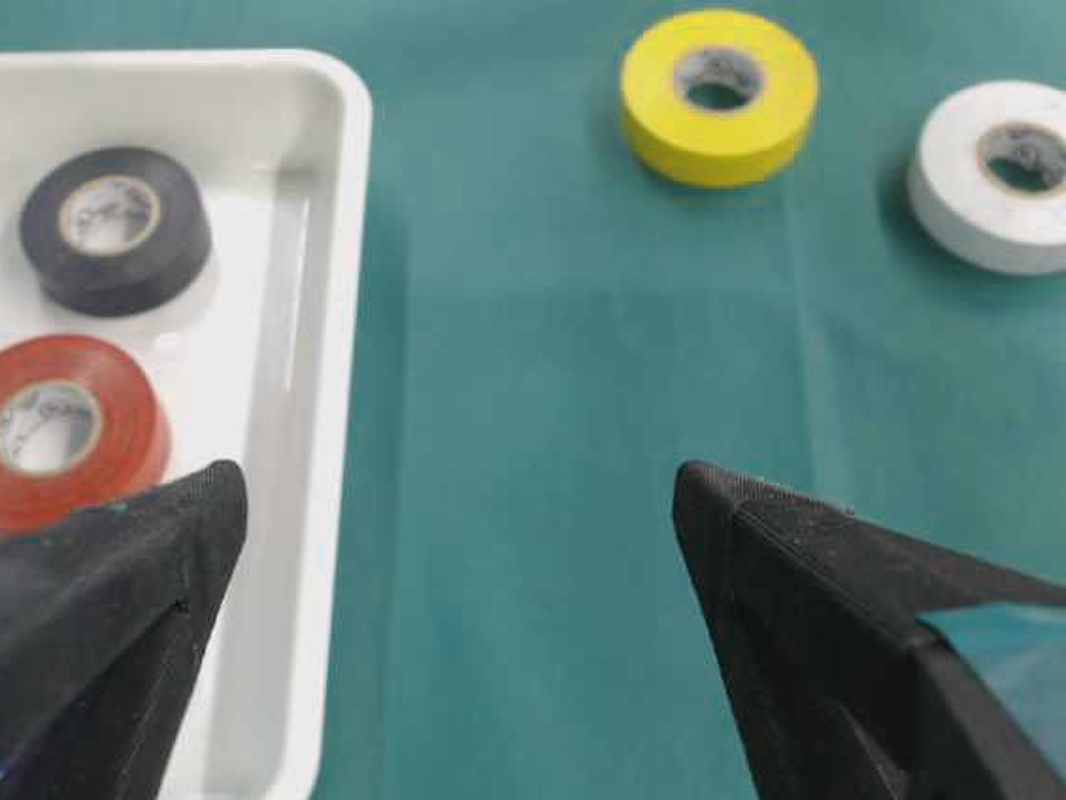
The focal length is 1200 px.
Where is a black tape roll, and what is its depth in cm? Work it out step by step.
Position in the image: (116, 231)
Edge pixels: (29, 256), (202, 208)
Apparent span = sqrt((202 - 29)^2 + (256 - 208)^2) = 180 px
Physical span ≈ 6.5 cm
Distance = focal length * physical span / apparent span = 1200 * 6.5 / 180 = 43.3 cm
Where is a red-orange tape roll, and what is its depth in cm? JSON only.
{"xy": [53, 429], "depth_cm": 42.5}
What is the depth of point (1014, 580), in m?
0.112
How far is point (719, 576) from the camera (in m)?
0.146
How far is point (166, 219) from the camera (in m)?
0.443
